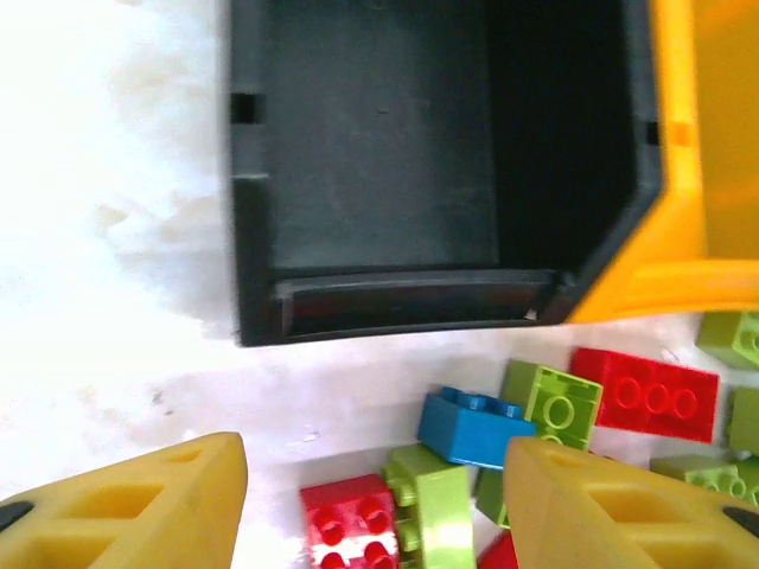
1. A tool is carried from the small red brick at [350, 522] straight over to the blue brick at [469, 428]. Does it head left or right in the picture?
Right.
2. Does the right half of the photo contain more or less of the orange bin at [694, 178] than the left half?
More.
3. If a cover slid in from the right edge of the image, would the blue brick at [469, 428] be hidden before or after the small red brick at [350, 522]?
Before.
